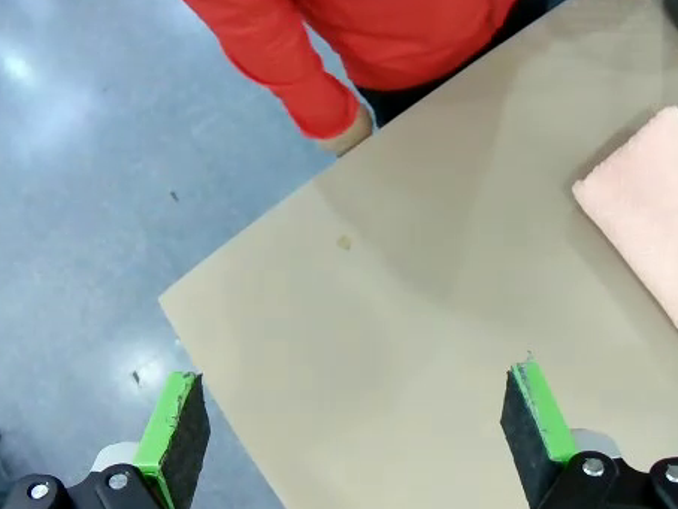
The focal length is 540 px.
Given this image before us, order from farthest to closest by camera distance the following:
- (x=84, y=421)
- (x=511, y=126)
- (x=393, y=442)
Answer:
(x=84, y=421), (x=511, y=126), (x=393, y=442)

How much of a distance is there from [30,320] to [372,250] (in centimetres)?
164.2

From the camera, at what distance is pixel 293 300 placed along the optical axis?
698 mm

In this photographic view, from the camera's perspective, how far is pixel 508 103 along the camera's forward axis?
0.704m

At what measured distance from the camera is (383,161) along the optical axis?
0.719 m

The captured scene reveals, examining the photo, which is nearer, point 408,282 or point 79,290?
point 408,282

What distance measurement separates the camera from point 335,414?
65.4cm

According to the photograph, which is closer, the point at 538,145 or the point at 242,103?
the point at 538,145

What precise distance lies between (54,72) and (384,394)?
85.60 inches

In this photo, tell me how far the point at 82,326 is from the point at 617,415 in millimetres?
1694

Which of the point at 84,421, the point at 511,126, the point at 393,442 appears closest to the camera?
the point at 393,442

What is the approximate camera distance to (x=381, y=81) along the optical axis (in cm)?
77.5

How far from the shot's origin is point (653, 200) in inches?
22.57

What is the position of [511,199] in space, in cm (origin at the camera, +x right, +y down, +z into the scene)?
(22.3, -7.1, 67.3)

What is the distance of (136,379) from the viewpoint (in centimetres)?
165.9

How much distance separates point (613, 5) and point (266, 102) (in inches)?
51.14

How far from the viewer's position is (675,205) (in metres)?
0.569

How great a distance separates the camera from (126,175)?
185.4 cm

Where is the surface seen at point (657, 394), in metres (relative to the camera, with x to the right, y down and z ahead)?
(0.393, 0.179, 0.576)

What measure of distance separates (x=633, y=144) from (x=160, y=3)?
2.062 m

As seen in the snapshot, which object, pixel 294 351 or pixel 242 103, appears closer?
pixel 294 351

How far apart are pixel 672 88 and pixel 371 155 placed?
0.461 m

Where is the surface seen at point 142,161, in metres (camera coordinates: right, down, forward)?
(-0.712, -0.329, 1.852)
